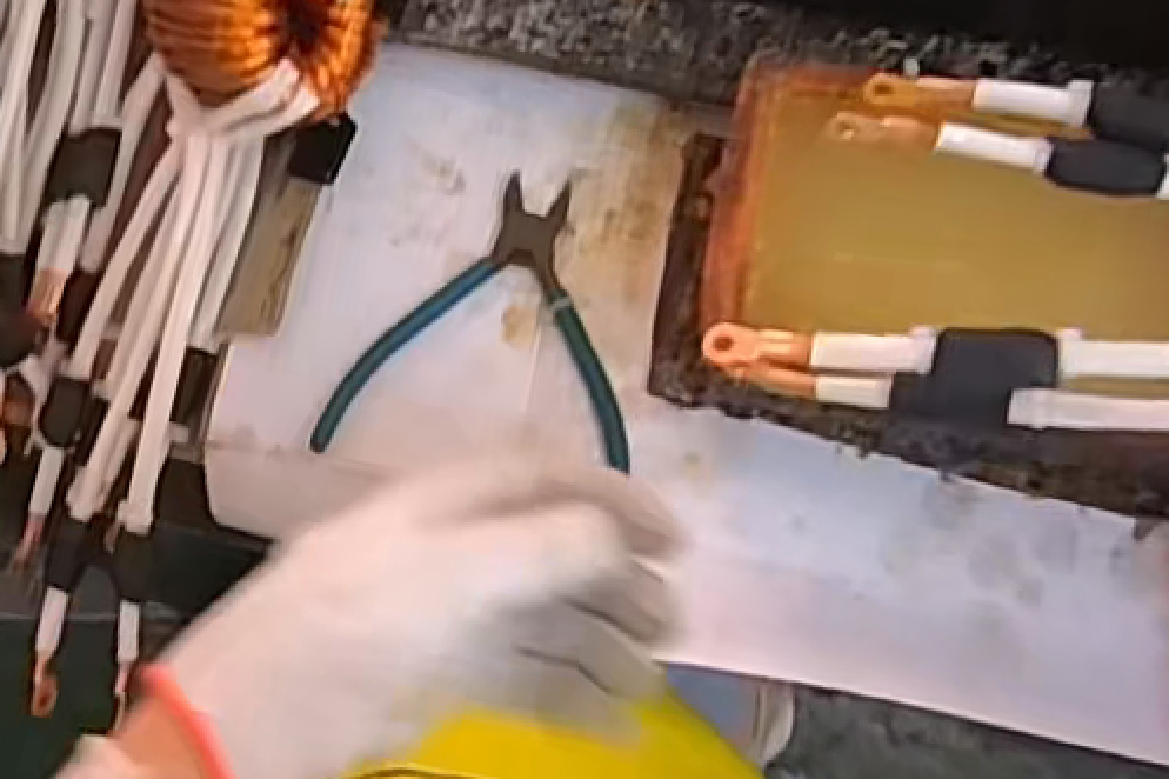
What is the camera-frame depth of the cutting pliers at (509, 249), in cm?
53.3
